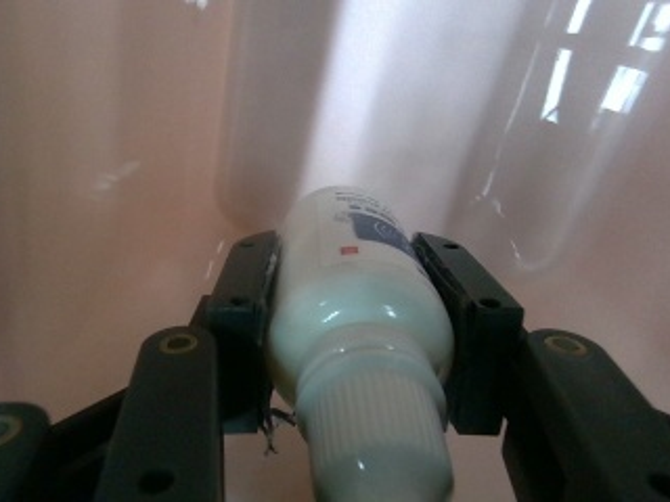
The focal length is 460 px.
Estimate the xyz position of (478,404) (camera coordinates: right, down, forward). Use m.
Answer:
(0.024, 0.027, 0.080)

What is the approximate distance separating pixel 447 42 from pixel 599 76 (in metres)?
0.053

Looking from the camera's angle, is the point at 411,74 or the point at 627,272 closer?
the point at 411,74

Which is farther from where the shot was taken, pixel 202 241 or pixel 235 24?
pixel 202 241

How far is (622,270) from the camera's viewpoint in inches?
7.66

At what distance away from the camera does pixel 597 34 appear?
0.510 ft

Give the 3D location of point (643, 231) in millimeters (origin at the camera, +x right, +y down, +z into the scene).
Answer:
(119, -8, 186)

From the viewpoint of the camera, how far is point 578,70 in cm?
16.0

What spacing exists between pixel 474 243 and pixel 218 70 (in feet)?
0.393

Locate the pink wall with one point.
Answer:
(97, 157)

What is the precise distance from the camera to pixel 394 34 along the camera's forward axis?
15.5 cm

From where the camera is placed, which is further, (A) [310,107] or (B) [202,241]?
(B) [202,241]

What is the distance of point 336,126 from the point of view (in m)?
0.170

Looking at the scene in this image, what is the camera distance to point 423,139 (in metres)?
0.171

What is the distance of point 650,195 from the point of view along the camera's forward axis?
0.179m

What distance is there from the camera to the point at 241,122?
0.169 m

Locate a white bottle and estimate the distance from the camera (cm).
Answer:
(359, 304), 7.3 cm

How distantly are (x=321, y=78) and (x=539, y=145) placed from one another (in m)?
0.083

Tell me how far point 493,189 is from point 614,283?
2.71 inches
